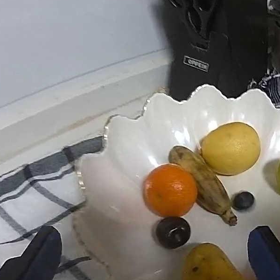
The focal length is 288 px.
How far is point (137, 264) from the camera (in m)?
0.211
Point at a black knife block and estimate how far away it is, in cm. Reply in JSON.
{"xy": [216, 23], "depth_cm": 33.0}
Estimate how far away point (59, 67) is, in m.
0.342
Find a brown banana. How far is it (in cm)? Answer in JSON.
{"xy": [207, 184], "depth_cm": 26.2}
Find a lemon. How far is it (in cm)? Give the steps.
Pixel: (230, 148)
Edge pixels: (207, 165), (257, 132)
Apparent size = √((257 − 207)² + (165 − 132)²) = 60 px
Real size ≈ 6.1 cm
Distance from the camera = focal length × real size / apparent size = 288 × 6.1 / 60 = 29.3 cm
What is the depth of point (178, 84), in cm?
42.3
